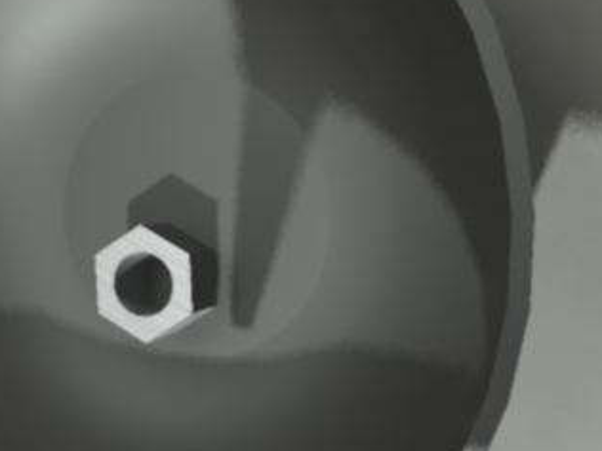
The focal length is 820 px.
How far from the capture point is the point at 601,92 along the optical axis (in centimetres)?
14.2

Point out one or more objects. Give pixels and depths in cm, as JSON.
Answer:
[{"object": "nut", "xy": [130, 284], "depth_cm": 17.0}, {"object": "bowl", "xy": [42, 105], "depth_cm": 17.9}]

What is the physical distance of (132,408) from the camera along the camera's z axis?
17.5 cm

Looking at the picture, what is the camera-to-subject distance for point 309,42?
0.509ft

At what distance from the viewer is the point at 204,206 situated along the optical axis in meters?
0.168

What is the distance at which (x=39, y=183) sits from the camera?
0.595 ft

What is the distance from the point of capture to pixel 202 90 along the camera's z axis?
0.548ft

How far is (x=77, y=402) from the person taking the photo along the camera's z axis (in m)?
0.176
